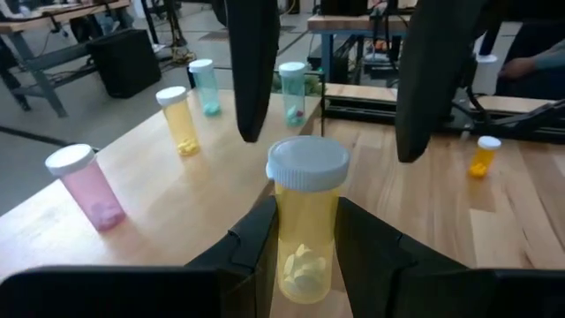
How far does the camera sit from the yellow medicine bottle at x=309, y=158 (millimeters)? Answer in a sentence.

The camera is separated from the yellow medicine bottle at x=309, y=158 by 90mm.

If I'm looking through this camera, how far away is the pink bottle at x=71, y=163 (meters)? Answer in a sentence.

From the viewpoint of this photo, the pink bottle at x=71, y=163 is 0.176m away.

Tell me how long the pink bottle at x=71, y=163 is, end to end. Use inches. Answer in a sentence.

The estimated length of the pink bottle at x=71, y=163 is 2.5in.

